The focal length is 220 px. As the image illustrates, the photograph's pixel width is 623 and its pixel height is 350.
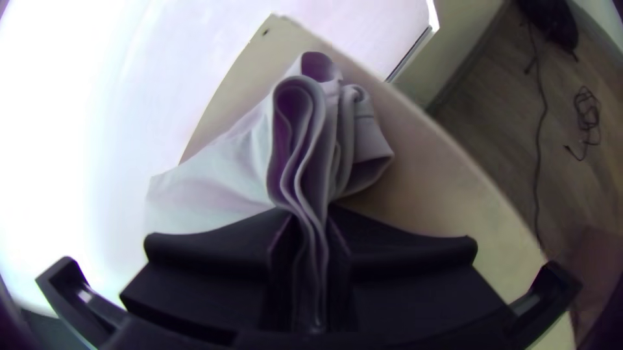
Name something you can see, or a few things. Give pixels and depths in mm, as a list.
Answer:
- t-shirt (227, 175): 135 mm

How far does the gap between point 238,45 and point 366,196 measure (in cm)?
23.3

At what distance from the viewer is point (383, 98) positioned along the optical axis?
0.11m

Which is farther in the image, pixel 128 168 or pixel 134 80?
pixel 128 168

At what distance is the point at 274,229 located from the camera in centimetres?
6.3

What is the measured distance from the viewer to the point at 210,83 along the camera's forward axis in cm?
25.6

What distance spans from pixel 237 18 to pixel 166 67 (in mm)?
102

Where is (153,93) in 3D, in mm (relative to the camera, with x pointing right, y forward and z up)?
(-193, 219, 68)

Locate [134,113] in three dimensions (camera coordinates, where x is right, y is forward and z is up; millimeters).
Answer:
(-225, 218, 45)

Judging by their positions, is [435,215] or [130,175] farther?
[130,175]

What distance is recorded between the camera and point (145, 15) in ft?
0.51

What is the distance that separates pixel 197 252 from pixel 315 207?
54 mm

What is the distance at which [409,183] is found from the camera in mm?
94

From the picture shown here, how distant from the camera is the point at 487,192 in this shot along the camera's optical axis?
0.234 ft

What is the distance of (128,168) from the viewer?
0.26m

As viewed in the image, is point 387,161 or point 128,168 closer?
point 387,161

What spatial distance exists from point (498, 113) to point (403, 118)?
0.82 meters

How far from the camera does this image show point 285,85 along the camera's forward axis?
0.09 metres
